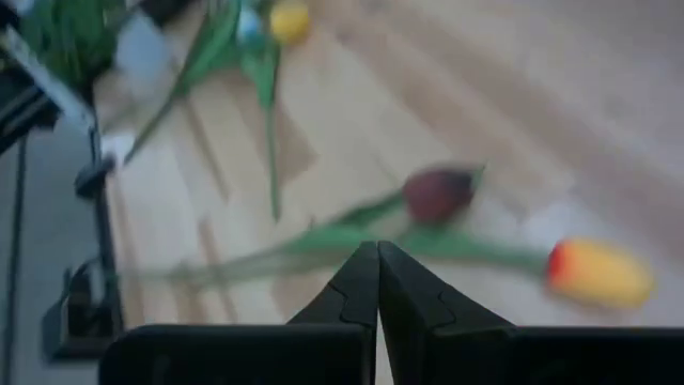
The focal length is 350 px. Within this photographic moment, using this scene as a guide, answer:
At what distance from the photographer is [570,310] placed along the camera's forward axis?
19.9 cm

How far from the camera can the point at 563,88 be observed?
25.7 centimetres

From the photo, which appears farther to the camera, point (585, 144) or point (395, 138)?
point (395, 138)

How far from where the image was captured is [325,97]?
0.34 metres

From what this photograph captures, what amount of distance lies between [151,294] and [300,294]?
0.15m

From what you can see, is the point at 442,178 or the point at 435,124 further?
the point at 435,124

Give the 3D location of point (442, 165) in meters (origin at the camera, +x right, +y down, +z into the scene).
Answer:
(0.077, -0.022, 0.267)

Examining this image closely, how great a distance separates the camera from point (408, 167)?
10.90 inches

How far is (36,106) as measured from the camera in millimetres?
544

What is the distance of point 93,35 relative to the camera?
1.240ft

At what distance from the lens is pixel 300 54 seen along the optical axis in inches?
15.15

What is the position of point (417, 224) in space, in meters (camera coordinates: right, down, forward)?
(0.054, 0.022, 0.252)

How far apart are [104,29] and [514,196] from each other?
1.490ft

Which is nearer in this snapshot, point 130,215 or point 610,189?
point 610,189

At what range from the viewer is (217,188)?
1.129 ft

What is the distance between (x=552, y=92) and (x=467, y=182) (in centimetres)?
11.1

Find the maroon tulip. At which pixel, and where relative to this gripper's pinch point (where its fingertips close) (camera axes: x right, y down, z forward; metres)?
[439,191], offset (0.050, -0.020, 0.109)

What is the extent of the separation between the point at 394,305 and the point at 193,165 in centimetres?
34.4
